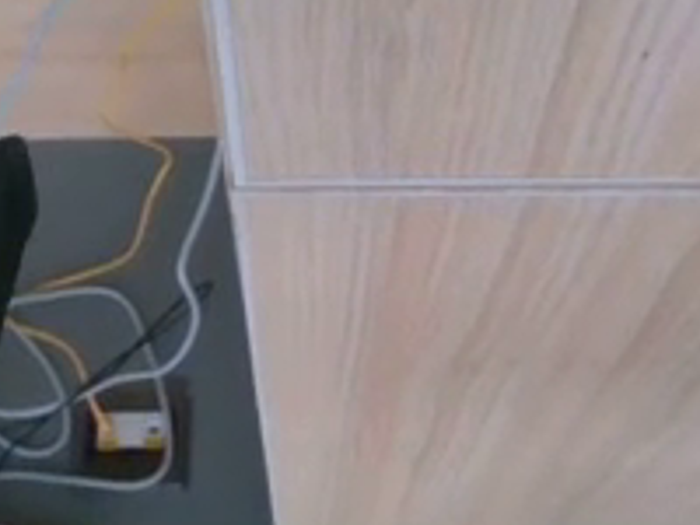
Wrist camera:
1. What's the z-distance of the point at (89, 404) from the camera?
99.2cm.
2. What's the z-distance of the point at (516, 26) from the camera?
27.2cm.
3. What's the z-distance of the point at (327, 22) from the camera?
26.8cm.
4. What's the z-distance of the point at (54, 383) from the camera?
99.7cm.
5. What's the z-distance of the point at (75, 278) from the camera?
102.7cm.
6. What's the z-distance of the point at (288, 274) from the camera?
39.4cm.
